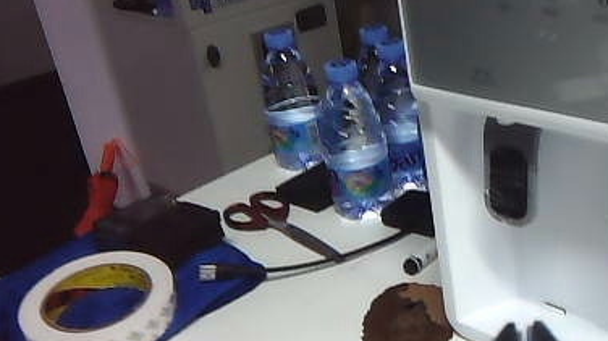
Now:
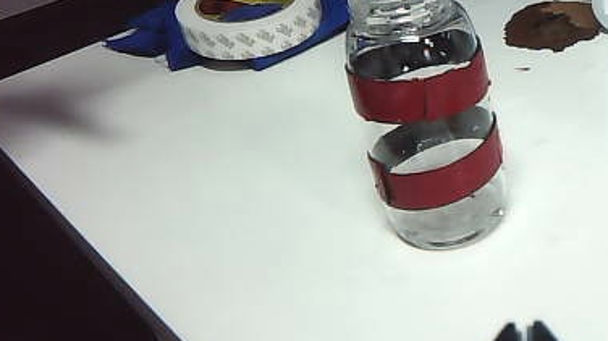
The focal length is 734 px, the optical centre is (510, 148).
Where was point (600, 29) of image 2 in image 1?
[454, 332]
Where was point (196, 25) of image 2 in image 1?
[40, 336]
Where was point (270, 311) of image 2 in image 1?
out of view
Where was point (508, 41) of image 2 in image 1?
out of view
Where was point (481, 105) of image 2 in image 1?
out of view
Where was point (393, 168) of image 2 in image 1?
out of view
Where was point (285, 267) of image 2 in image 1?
out of view
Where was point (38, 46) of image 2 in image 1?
out of view
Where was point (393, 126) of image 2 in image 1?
out of view
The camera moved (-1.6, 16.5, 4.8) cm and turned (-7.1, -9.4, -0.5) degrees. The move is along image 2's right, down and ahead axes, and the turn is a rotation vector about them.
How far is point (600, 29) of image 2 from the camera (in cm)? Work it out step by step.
Same point in image 1: (454, 332)
Lens distortion: small
Corrected for the turn = (454, 332) rotated by (7.1, 9.4, 0.5) degrees = (574, 238)
Shift in y = 238 - 29 = 209 px
Pixels from centre = 238 - 148 = 90 px
Depth = (focal length × move down - pixels from centre × move ahead) / shift = (734 × 16.5 - 90 × 4.8) / 209 = (12111 - 432) / 209 = 11679 / 209 = 55.9 cm
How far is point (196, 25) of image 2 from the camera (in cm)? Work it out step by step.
Same point in image 1: (40, 336)
Lens distortion: small
Corrected for the turn = (40, 336) rotated by (7.1, 9.4, 0.5) degrees = (202, 227)
Shift in y = 227 - 25 = 202 px
Pixels from centre = 227 - 148 = 79 px
Depth = (focal length × move down - pixels from centre × move ahead) / shift = (734 × 16.5 - 79 × 4.8) / 202 = (12111 - 379.2) / 202 = 11731.8 / 202 = 58.1 cm
